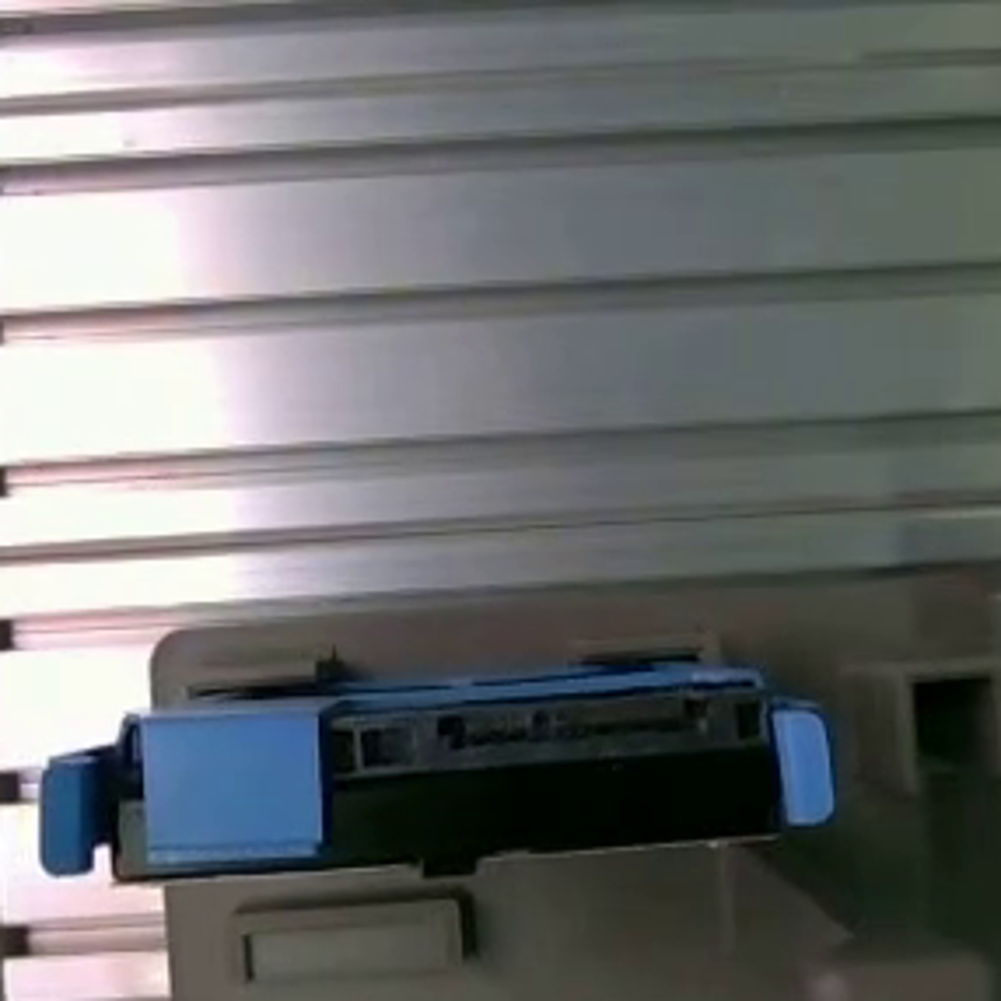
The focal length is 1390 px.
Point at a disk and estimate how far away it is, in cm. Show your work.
Pixel: (442, 775)
Endpoints: (39, 805), (831, 744)
Size in pixels = √((831 - 39)² + (805 - 744)²) = 794 px
True size ≈ 11.4 cm
Depth = focal length · true size / size in pixels = 1390 · 11.4 / 794 = 20.0 cm
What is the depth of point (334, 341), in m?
0.364
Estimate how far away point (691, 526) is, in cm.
36.4
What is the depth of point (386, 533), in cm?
36.3
